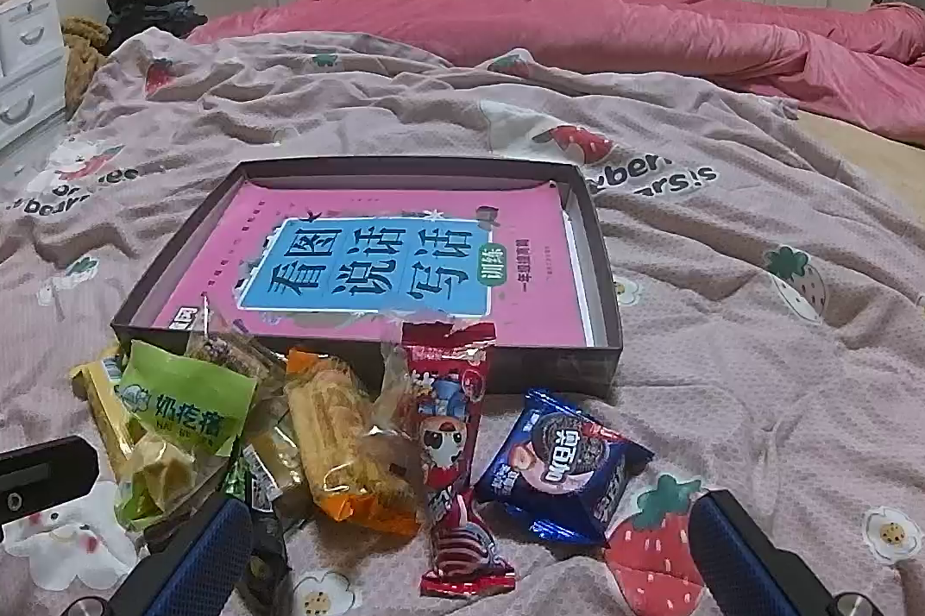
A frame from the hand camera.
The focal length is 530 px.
(1) Can you confirm whether the blue cookie packet is wider than 9 centimeters?
Solution: no
(2) If someone slid the blue cookie packet over to the dark shallow box at (x=582, y=367), would it travel up or down in the frame?
Solution: up
